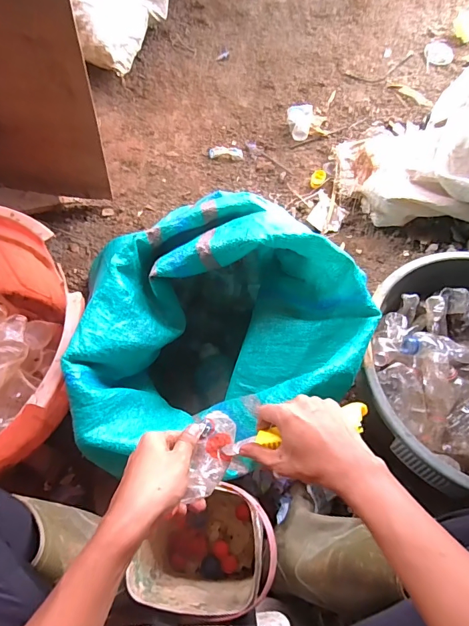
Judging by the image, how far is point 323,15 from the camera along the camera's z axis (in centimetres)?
145.0

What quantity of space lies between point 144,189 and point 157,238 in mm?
532

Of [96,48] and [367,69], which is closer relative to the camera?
[96,48]

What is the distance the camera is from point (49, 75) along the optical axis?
78.9 centimetres

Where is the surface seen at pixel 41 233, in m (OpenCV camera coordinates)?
(-0.361, -0.149, 0.764)

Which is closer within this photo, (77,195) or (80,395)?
(80,395)

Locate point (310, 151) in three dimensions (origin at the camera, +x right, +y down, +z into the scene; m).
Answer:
(0.229, -0.484, 1.226)

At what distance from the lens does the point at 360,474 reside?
36.6 centimetres

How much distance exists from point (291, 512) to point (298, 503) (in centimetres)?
3.7

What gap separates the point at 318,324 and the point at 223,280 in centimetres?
26.5

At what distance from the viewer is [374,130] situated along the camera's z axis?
1197mm

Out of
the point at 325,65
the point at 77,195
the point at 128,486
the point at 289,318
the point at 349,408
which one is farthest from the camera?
the point at 325,65

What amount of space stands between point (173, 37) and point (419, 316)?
4.299 feet

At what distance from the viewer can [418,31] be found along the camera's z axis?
4.751 ft

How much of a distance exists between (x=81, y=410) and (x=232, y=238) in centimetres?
34.7

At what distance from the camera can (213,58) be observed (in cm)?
140.2

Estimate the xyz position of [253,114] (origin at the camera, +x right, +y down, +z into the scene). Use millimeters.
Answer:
(61, -634, 1304)

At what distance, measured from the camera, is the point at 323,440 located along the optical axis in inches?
15.07

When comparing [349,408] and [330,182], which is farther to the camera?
[330,182]

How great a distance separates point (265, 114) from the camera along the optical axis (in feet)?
4.287

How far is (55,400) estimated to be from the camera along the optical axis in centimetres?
75.9

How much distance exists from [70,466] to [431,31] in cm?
177.5

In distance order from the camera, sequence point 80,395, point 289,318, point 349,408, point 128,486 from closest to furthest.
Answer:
point 128,486 → point 349,408 → point 80,395 → point 289,318
